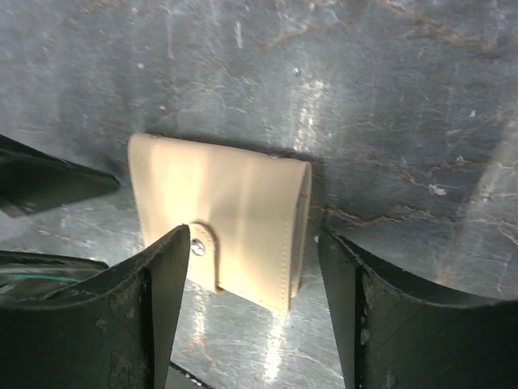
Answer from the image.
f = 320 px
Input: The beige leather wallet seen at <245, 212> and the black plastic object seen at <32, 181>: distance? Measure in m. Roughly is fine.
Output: approx. 0.14 m
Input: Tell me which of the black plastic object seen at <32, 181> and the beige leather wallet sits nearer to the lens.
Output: the beige leather wallet
